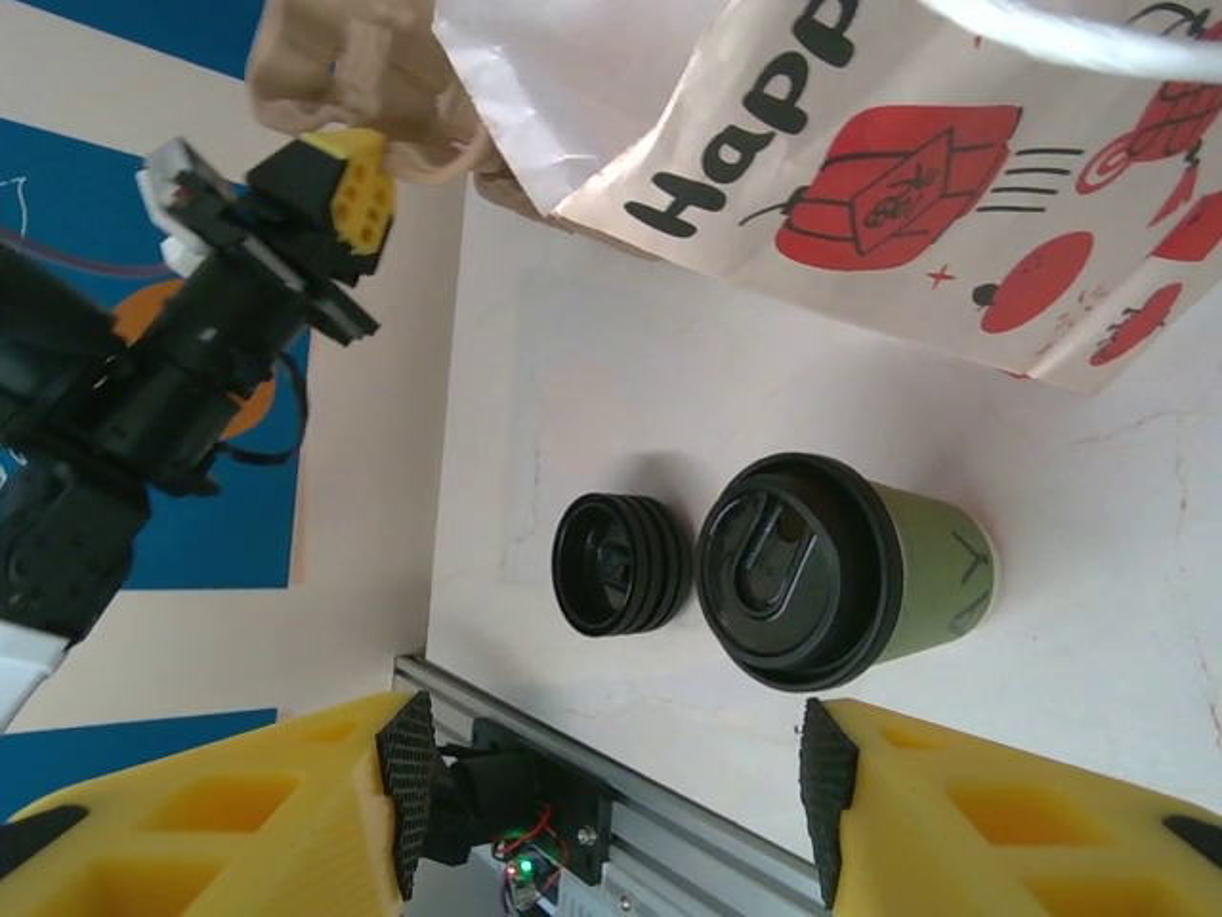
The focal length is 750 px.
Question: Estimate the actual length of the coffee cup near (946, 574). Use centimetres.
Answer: 12.0 centimetres

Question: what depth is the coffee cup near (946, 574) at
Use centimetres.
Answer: 27.9 centimetres

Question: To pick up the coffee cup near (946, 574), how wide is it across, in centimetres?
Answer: 7.8 centimetres

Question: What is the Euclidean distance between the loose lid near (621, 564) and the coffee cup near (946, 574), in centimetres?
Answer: 22.8 centimetres

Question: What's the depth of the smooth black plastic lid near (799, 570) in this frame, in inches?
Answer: 10.3 inches

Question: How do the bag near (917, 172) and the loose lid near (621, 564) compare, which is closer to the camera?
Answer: the bag

